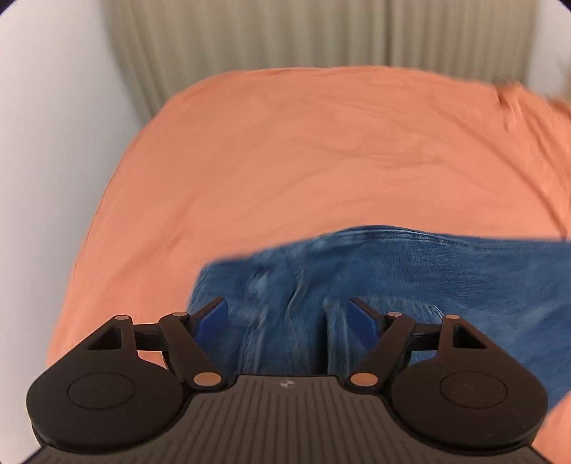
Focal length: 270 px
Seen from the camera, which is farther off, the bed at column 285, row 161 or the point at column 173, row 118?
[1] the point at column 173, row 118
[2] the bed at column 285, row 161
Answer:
1
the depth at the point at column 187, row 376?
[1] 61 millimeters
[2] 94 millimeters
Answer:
1
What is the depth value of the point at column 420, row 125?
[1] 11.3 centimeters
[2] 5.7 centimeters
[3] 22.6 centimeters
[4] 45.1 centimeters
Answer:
4
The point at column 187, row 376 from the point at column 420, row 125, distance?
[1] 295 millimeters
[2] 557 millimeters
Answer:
2
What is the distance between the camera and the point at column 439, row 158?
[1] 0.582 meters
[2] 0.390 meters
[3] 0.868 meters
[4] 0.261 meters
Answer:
2
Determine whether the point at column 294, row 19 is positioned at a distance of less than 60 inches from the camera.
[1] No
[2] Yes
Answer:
2
